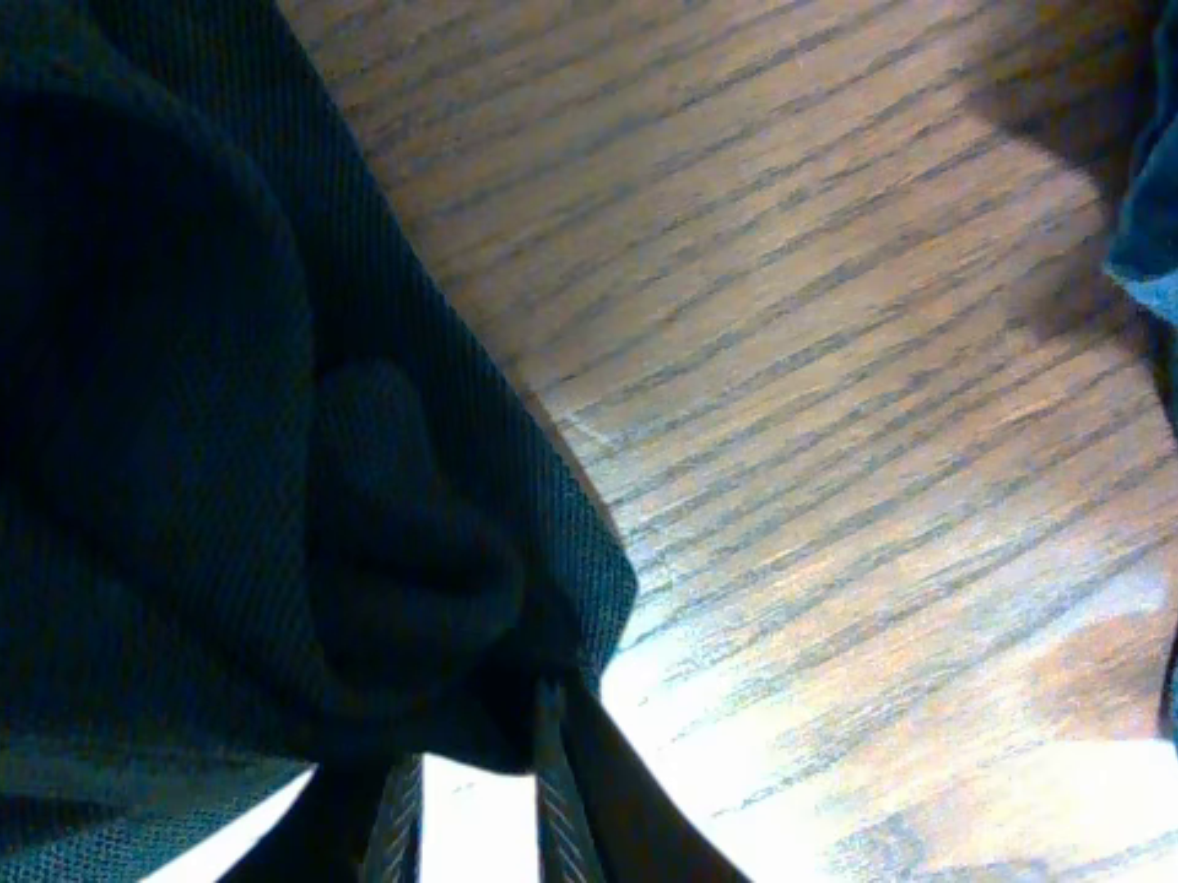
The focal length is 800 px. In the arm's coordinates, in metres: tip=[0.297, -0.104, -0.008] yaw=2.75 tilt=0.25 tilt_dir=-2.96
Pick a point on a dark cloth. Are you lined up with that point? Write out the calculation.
Dark cloth: at (155, 540)
Spot straight below the gripper: (472, 730)
Error right in the picture ≈ -0.032 m
Error up in the picture ≈ 0.030 m
Picture right, in the arm's axes = (cos(yaw), sin(yaw)) = (cos(2.75), sin(2.75)) = (-0.924, 0.382)
Picture up, in the arm's axes = (-sin(yaw), cos(yaw)) = (-0.382, -0.924)
Move = error right × picture right + error up × picture up = -0.032 × (-0.924, 0.382) + 0.030 × (-0.382, -0.924) = (0.018, -0.040) m
Target = tip + move = (0.297, -0.104) + (0.018, -0.040) = (0.315, -0.144) m
Distance to move = √(0.018² + (-0.040)²) = 0.044 m
Lined up (within 0.02 m)? 0.044 ≥ 0.02, so no
